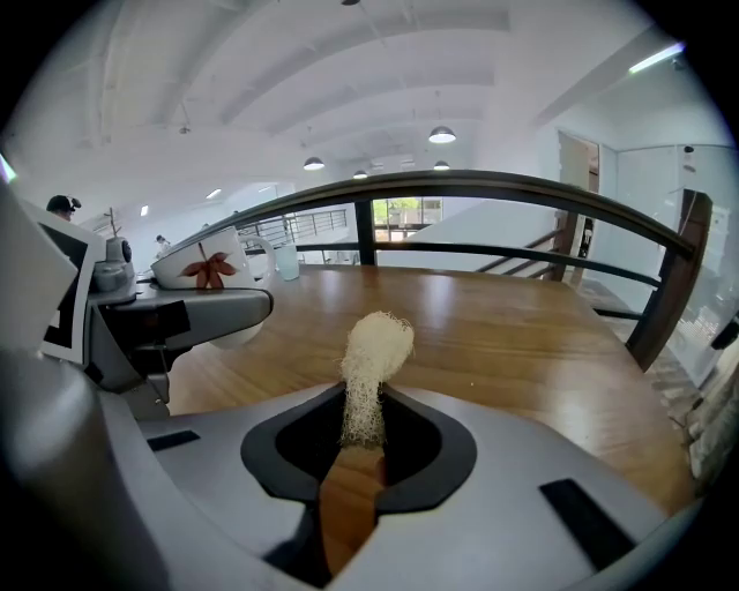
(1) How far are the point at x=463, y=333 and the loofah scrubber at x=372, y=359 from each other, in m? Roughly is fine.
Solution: Approximately 0.22 m.
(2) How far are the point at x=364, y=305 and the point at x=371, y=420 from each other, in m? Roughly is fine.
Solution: Approximately 0.28 m.
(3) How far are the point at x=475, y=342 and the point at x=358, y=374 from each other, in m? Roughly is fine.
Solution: Approximately 0.22 m.
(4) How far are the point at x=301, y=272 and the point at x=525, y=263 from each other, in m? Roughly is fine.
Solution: Approximately 2.06 m.
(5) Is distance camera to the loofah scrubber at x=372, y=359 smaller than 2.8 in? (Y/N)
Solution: N
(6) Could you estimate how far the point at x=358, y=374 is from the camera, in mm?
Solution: 98 mm or so.
